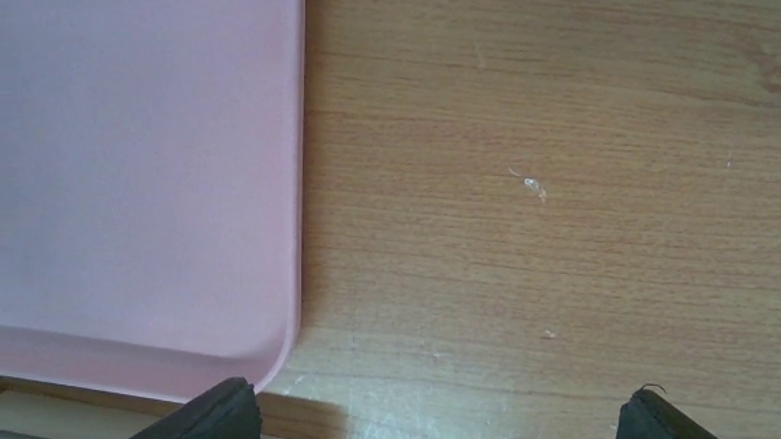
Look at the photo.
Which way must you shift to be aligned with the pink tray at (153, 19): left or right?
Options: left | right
left
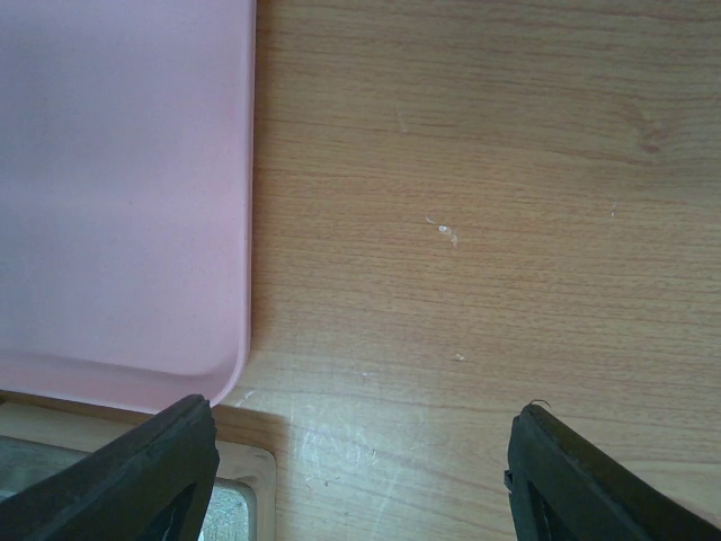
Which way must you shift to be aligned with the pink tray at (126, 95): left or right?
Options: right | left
left
